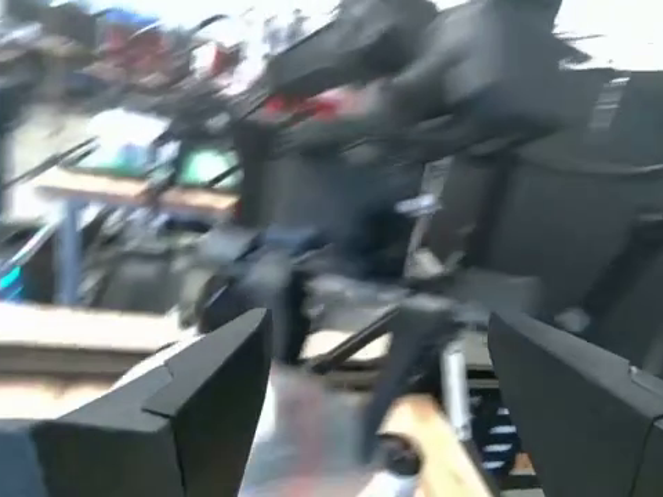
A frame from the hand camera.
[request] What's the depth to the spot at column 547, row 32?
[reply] 19.8cm
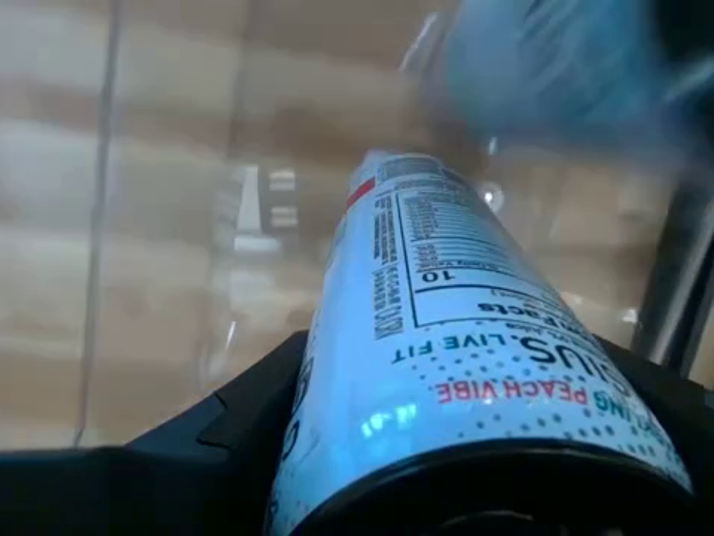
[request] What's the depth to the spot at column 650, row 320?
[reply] 22.6cm
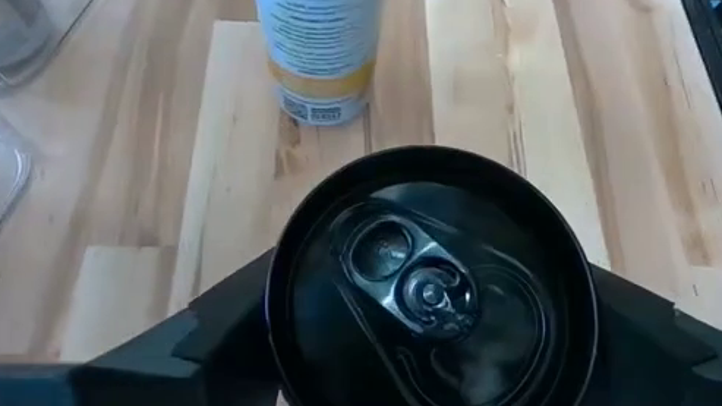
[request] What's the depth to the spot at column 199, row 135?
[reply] 26.1cm
